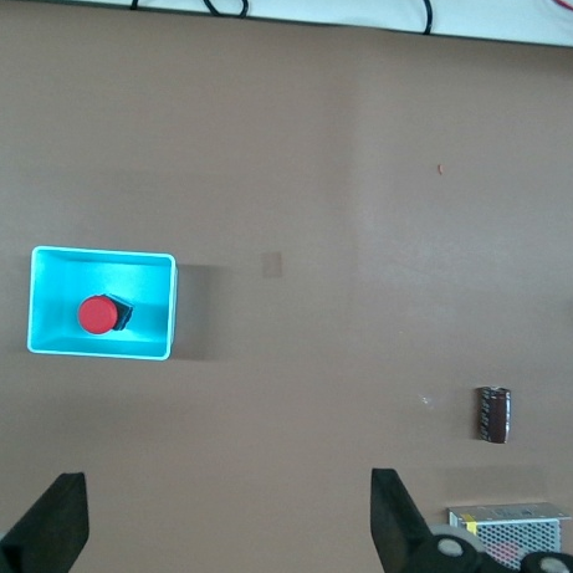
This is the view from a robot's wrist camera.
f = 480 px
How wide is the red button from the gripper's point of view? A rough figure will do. around 4 centimetres
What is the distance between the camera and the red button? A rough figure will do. around 48 centimetres
